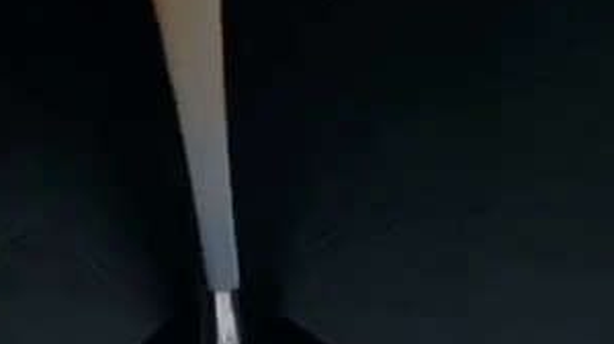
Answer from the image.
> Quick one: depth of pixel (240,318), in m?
0.106 m
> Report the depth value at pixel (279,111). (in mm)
92 mm
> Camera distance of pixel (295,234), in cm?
10.1 cm
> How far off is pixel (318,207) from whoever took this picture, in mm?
99 mm
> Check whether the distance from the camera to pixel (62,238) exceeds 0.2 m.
no
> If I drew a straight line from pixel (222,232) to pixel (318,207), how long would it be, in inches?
0.6 in
